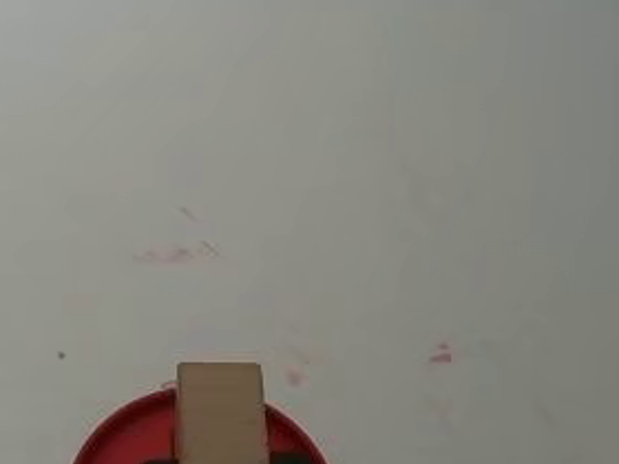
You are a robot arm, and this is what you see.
If you stretched a string from the spot at (239, 166) straight to the spot at (555, 1), how long would it be?
0.163 m

i need the depth for the spot at (239, 166)
0.287 m

Quick one: depth of the spot at (536, 193)?
0.298 m

